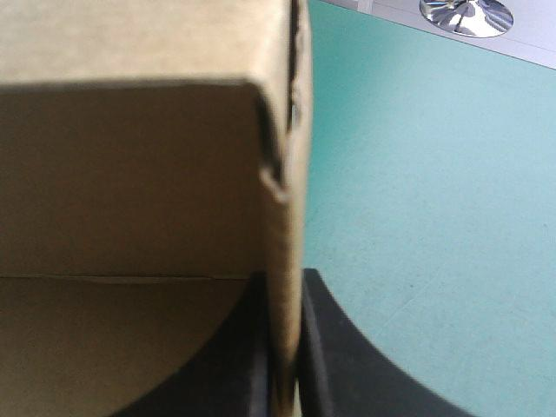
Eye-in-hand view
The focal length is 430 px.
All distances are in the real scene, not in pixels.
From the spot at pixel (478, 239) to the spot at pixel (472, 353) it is 3.3 in.
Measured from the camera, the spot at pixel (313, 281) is 4.3 in away.
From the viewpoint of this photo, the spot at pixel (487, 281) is 11.3 in away.
